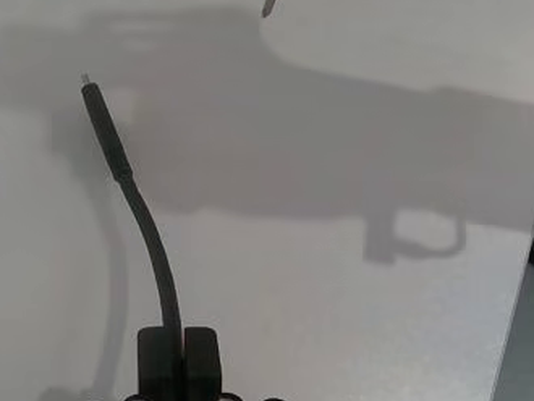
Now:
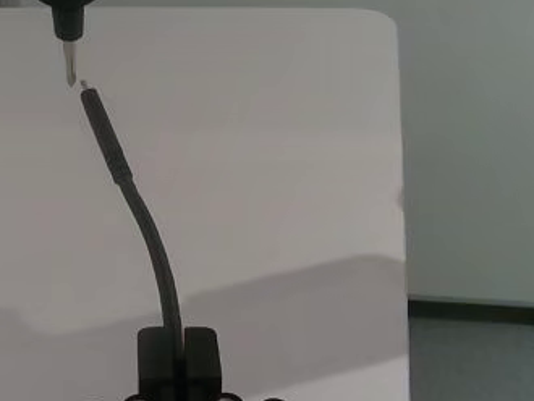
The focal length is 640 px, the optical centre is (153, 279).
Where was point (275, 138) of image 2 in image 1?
out of view
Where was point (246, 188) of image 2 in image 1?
out of view
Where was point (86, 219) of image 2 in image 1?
out of view
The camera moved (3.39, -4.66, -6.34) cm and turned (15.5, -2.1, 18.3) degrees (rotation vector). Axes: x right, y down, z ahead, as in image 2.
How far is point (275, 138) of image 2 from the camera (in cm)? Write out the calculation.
Match in image 1: out of view, so can't triangulate
Depth ≈ 44.9 cm
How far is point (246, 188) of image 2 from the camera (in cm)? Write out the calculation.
Match in image 1: out of view, so can't triangulate
Depth ≈ 41.3 cm
